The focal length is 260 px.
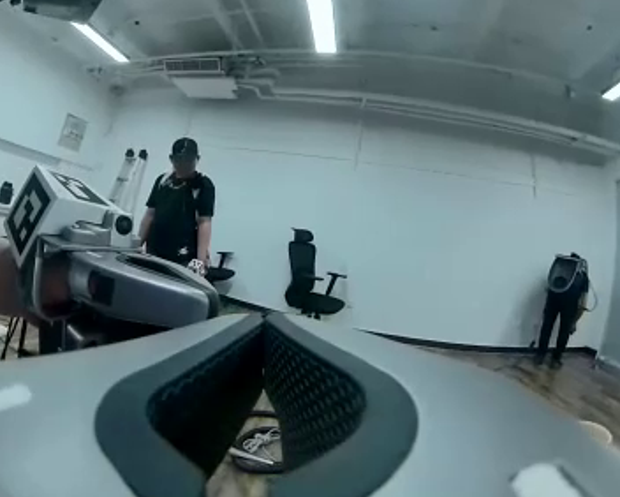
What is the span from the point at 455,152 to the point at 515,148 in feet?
2.611

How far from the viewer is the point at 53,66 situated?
2.106 meters

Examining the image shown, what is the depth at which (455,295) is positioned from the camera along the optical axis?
2.959 meters

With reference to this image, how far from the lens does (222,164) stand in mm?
3201

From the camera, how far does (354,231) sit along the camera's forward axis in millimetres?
3062

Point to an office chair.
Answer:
[310, 268]

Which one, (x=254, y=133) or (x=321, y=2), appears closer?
(x=321, y=2)

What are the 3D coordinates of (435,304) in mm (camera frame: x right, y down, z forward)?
(1427, 660, 3001)

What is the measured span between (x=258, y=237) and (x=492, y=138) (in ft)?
10.115

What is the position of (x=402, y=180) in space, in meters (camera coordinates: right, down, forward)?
(1.072, -0.741, 2.933)

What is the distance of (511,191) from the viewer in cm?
275.2

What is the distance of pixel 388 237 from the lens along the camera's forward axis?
3.012m

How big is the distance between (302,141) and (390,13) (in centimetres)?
183.0

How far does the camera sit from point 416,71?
277.4 centimetres

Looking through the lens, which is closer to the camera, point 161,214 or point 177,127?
point 161,214

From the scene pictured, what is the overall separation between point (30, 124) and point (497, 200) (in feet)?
19.867

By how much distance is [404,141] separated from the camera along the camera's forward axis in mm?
2885
